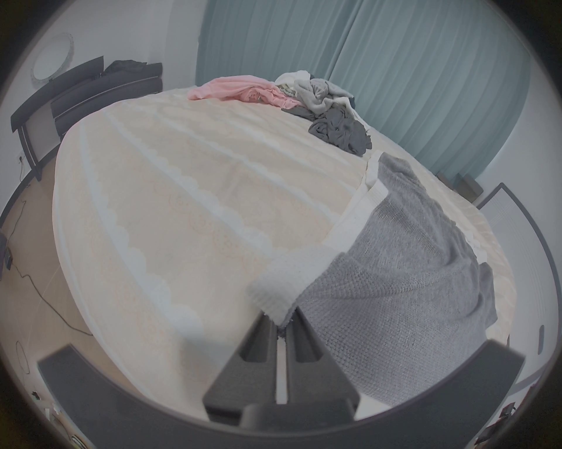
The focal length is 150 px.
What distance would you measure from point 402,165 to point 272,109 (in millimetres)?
386

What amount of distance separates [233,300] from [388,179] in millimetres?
308

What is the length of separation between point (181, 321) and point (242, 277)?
4.9cm

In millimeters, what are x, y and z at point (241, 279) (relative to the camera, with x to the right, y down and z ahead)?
(-26, 38, 99)

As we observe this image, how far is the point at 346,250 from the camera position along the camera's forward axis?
0.441ft

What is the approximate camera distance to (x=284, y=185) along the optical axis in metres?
0.169

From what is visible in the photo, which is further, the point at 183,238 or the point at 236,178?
the point at 236,178

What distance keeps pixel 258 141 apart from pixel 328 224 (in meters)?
0.167

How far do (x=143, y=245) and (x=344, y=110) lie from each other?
48.5cm

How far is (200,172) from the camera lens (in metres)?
0.146

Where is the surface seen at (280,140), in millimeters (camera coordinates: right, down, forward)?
(1, -143, 239)

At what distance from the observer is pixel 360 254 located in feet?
0.438

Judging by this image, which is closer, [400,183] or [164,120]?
[164,120]

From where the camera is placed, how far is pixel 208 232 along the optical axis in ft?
0.365

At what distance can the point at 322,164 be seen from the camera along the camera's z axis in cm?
22.6

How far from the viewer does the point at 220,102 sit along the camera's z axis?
0.325 metres

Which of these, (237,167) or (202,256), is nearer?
(202,256)

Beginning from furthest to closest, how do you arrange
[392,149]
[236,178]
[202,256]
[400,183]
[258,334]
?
[392,149] > [400,183] > [236,178] > [202,256] > [258,334]

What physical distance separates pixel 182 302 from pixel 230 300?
31 millimetres

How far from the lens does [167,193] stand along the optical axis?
0.120 m

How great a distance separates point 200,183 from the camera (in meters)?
0.137

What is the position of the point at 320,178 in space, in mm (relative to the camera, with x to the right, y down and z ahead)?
(54, -63, 199)

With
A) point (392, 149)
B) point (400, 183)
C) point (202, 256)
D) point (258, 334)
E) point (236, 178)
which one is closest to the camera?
point (258, 334)
